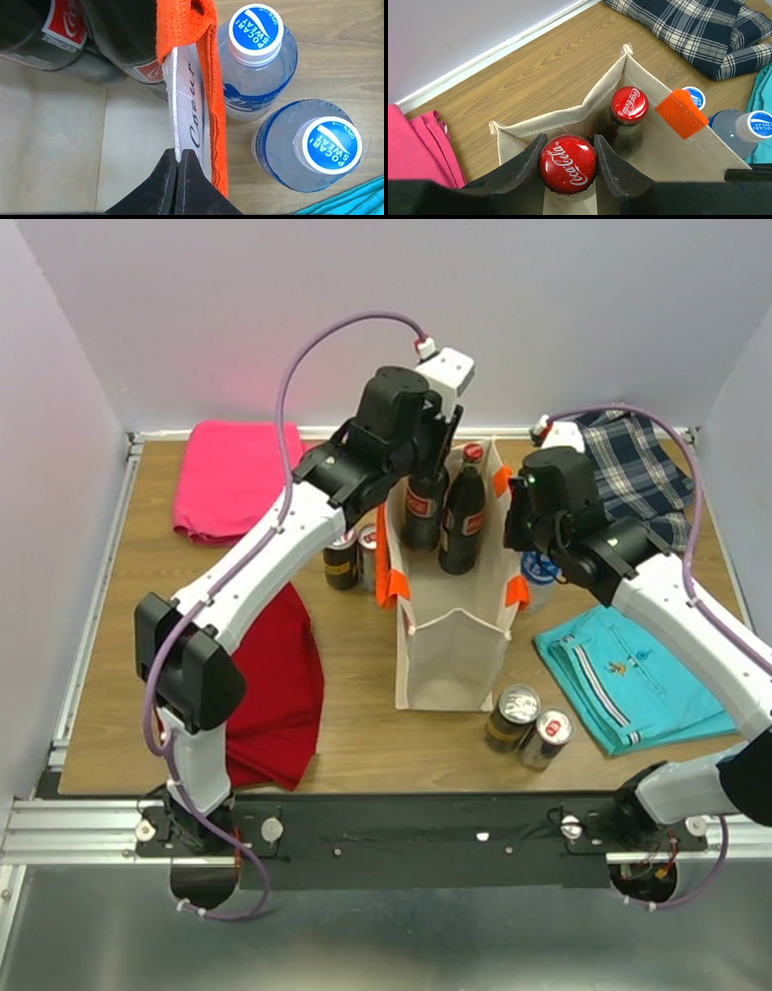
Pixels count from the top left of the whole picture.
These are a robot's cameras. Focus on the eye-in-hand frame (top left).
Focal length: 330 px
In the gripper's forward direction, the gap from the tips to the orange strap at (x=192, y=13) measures 3.8 centimeters.
